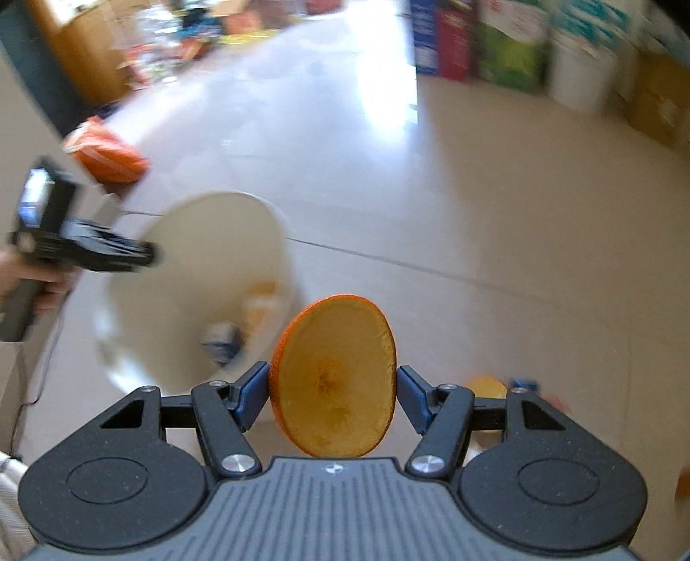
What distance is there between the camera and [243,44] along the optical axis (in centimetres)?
160.5

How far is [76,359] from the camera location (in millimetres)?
637

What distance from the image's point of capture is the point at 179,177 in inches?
34.83

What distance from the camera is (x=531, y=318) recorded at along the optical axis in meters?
0.491

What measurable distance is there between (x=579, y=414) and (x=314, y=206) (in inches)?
26.33

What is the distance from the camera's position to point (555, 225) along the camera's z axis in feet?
1.855

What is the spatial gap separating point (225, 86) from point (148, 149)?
479 millimetres

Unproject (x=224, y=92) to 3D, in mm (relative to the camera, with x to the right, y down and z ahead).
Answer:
(-505, -925, 1174)

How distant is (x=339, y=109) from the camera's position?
889 millimetres

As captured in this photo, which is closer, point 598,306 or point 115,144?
point 598,306

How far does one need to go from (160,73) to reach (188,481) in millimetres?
2681

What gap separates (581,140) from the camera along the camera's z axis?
2.220 feet

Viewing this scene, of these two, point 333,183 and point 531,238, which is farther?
point 333,183

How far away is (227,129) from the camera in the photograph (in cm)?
96.9

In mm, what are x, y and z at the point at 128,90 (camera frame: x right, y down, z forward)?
(-1669, -1659, 1775)

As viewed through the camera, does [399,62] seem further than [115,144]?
Yes

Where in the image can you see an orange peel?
(334, 375)

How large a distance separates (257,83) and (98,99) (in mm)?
2010
